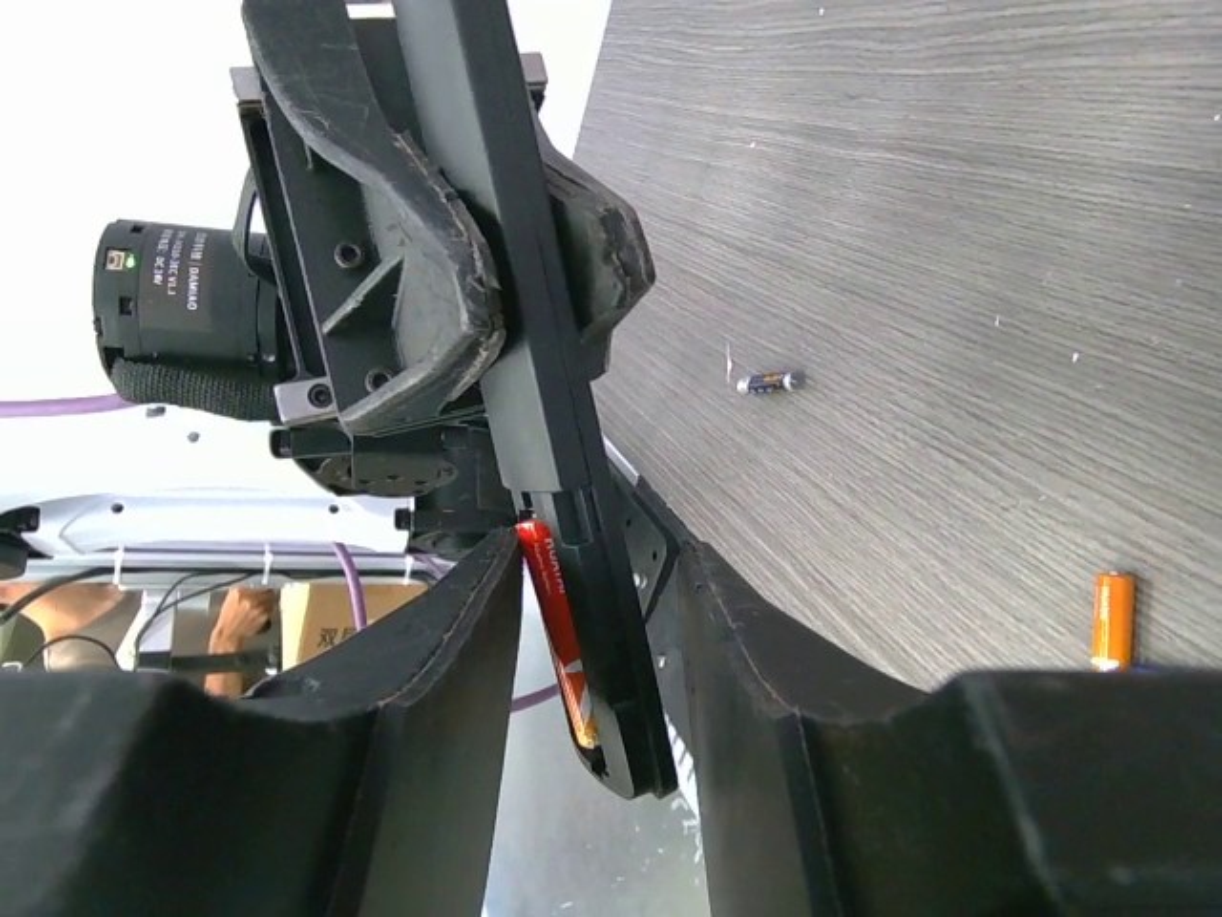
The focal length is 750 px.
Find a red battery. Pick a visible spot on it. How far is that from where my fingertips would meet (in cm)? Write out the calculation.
Where the fingertips would meet: at (599, 548), depth ~ 14.9 cm
Red battery: at (554, 640), depth ~ 13.5 cm
Ahead = object depth - fingertip depth = 13.5 - 14.9 = -1.4 cm
Right of the fingertips ~ -0.8 cm
Down from the fingertips ~ 1.5 cm
Total distance = sqrt(ahead**2 + right**2 + down**2) = sqrt((-1.4)**2 + (-0.8)**2 + 1.5**2) = 2.2 cm
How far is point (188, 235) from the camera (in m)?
0.239
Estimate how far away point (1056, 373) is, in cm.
25.8
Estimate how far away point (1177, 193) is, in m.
0.229
